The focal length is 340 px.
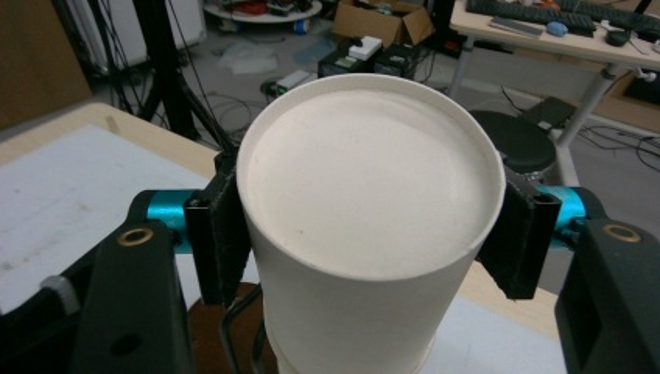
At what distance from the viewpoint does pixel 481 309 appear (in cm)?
38.0

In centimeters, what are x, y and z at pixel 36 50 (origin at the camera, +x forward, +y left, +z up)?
(149.8, 130.5, 60.5)

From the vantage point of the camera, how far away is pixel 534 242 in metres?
0.080

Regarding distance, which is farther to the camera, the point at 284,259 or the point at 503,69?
the point at 503,69

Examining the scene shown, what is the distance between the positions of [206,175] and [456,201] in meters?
0.497

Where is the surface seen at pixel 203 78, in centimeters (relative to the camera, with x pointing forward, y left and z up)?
(212.4, 79.6, 67.9)

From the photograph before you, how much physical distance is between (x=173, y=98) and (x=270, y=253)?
1527 millimetres

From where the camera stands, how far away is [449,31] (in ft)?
8.541

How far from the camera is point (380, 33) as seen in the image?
249.5cm

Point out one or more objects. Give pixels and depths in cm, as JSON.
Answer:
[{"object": "top cup", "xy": [366, 226], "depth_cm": 7.5}]

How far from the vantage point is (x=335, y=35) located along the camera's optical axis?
283.6 cm

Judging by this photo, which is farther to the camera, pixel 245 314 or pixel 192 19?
pixel 192 19

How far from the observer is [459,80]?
5.385ft

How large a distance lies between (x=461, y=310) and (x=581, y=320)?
34.5cm

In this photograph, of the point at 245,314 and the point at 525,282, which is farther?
the point at 245,314

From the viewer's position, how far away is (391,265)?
69 mm

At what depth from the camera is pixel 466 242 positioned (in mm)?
73

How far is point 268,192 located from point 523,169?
1037 millimetres
